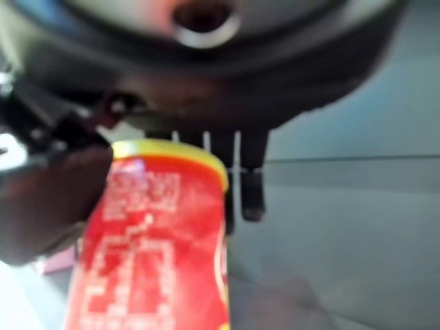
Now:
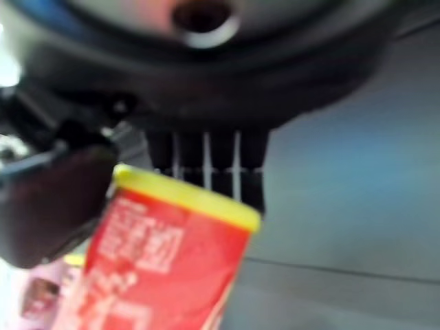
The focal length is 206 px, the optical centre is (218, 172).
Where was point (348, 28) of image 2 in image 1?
on the gripper
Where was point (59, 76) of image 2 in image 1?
on the gripper
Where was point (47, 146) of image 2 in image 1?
on the gripper
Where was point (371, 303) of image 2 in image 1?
[307, 181]
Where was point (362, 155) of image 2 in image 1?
hidden
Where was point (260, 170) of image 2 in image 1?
on the gripper
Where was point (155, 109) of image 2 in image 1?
on the gripper
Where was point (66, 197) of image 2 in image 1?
on the gripper
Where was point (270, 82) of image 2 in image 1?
on the gripper
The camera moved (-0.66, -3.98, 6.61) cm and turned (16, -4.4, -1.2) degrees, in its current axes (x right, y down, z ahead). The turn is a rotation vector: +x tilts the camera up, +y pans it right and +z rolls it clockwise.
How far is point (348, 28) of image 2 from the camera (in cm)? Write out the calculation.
In image 1: it moves with the camera, so can't triangulate
Depth by eye ≈ 4.2 cm
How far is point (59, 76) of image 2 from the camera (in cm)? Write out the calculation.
In image 1: it moves with the camera, so can't triangulate
Depth by eye ≈ 5.4 cm
